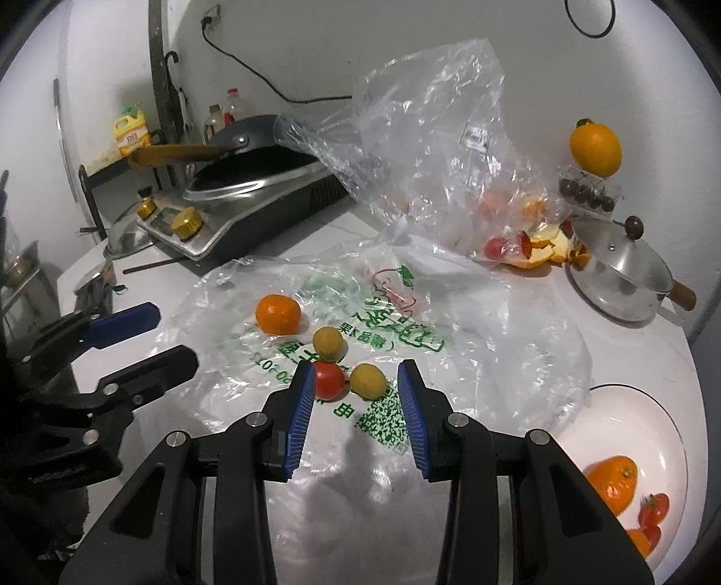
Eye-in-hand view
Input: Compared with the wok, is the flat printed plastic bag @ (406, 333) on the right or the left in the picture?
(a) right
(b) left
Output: a
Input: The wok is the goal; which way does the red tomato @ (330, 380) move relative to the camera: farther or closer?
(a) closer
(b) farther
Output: b
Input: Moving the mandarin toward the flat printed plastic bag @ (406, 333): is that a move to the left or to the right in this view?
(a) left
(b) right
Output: b
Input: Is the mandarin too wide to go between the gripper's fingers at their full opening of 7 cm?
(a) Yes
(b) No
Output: b
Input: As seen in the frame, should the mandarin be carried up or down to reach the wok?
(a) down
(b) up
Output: b
